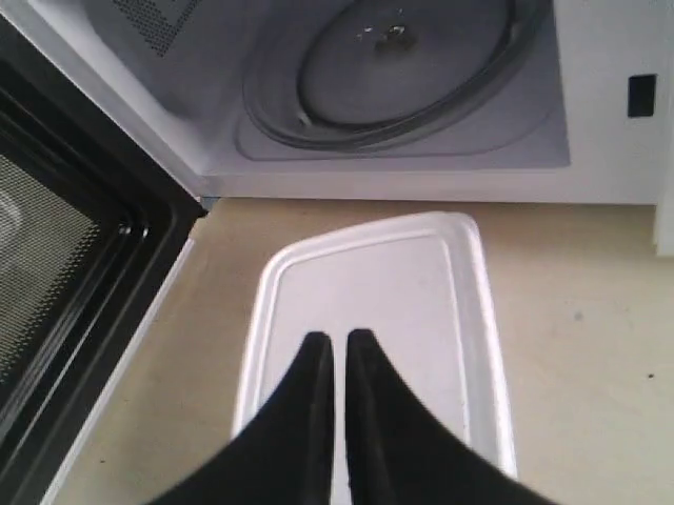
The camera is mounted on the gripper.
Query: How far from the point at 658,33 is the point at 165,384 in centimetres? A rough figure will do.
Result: Approximately 37 cm.
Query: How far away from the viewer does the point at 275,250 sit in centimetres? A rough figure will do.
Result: Approximately 42 cm.
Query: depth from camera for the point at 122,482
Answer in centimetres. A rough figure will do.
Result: Approximately 36 cm.
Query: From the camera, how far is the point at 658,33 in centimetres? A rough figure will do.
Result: Approximately 20 cm.
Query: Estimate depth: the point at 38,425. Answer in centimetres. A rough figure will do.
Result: Approximately 35 cm.
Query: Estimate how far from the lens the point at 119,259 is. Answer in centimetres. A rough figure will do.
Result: Approximately 40 cm.
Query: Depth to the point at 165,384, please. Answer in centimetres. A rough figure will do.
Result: Approximately 39 cm.
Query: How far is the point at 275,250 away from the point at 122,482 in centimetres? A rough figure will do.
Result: Approximately 19 cm.
